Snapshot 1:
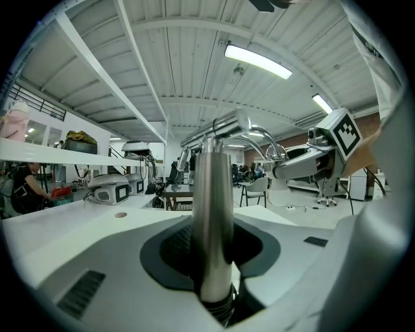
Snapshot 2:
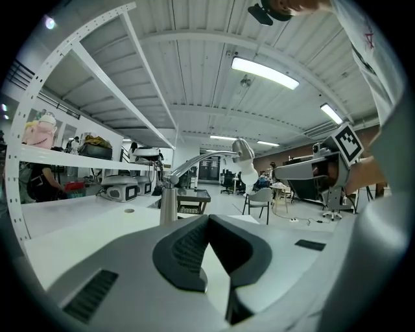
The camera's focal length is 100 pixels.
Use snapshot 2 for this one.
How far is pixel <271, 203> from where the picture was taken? Approximately 2.87 m
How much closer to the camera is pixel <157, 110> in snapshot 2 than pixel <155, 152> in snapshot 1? 3.50 m
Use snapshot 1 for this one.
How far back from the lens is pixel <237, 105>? Approximately 2.51 m
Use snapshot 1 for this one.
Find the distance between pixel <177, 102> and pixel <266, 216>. Approximately 2.84 m
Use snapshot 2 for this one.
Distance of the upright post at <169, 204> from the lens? Approximately 0.13 m
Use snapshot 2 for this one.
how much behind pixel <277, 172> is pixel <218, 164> Approximately 4.56 m
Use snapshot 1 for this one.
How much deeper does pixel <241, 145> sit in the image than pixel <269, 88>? Approximately 2.78 m
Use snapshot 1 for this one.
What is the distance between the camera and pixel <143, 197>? Approximately 0.97 m
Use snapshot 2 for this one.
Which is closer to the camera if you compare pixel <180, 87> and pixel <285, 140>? Pixel <180, 87>
